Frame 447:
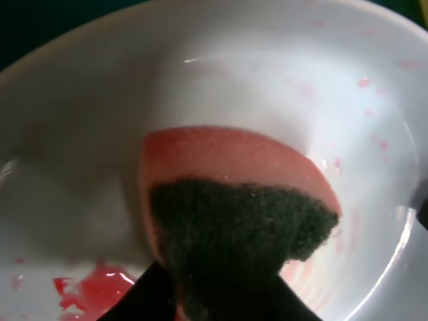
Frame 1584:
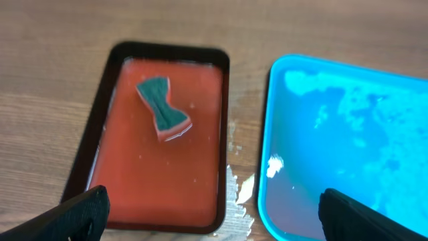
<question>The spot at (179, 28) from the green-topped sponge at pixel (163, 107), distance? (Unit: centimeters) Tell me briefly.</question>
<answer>That's roughly 19.2 cm.</answer>
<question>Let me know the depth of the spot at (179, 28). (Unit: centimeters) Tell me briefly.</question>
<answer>Estimated at 41.7 cm.</answer>
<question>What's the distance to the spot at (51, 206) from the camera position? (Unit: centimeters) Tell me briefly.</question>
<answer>Close to 27.2 cm.</answer>
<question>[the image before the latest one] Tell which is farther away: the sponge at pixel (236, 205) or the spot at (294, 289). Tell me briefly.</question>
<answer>Farther: the spot at (294, 289)</answer>
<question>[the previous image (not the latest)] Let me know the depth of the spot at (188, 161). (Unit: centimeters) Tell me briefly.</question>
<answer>Approximately 7.4 cm.</answer>
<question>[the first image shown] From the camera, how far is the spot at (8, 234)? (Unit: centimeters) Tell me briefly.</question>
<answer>I'd say 7.7 cm.</answer>
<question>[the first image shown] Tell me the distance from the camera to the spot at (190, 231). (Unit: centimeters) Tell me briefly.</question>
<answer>I'd estimate 6.9 cm.</answer>
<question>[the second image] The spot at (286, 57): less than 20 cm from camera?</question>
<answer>no</answer>
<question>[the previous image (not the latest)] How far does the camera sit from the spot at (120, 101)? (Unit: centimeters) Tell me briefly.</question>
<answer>The camera is 7.1 cm from the spot at (120, 101).</answer>
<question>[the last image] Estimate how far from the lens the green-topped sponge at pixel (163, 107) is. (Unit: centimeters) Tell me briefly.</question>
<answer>The depth is 31.0 cm.</answer>
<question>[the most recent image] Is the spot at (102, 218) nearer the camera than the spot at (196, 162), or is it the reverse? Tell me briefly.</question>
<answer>The spot at (102, 218) is nearer.</answer>
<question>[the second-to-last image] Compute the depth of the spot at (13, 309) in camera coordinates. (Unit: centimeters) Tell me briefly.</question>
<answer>The spot at (13, 309) sits about 8.9 cm away.</answer>
